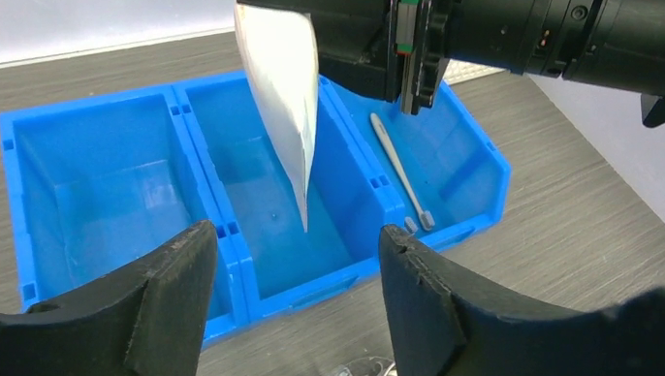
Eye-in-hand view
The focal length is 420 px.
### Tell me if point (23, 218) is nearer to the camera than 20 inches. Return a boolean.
True

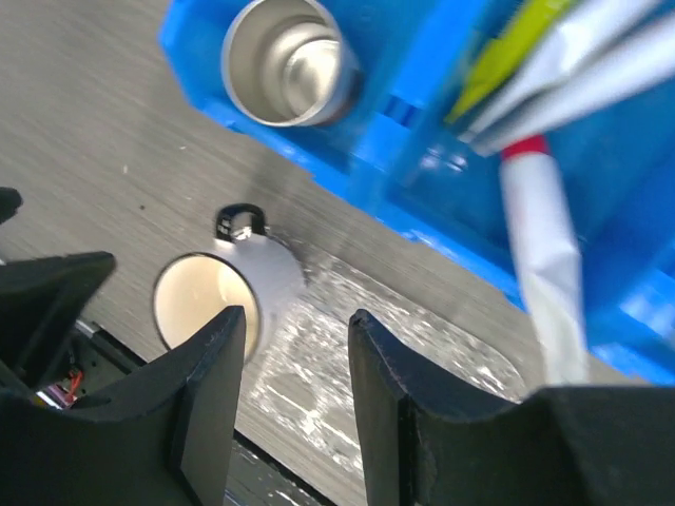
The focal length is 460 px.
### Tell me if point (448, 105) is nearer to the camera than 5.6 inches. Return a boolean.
False

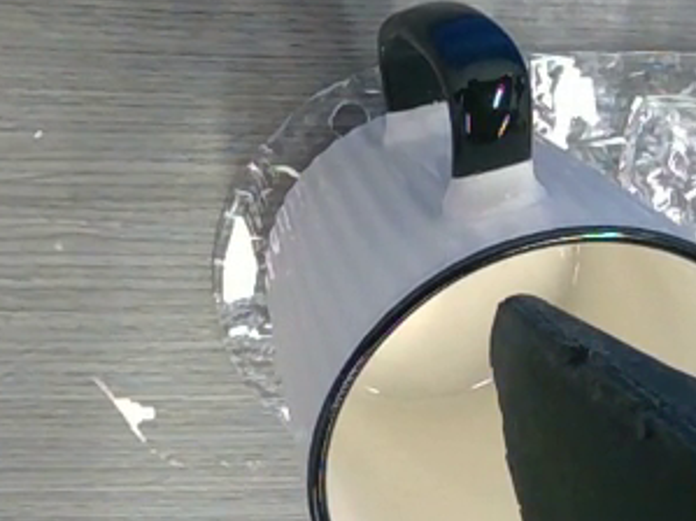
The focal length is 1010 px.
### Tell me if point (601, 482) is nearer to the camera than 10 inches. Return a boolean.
True

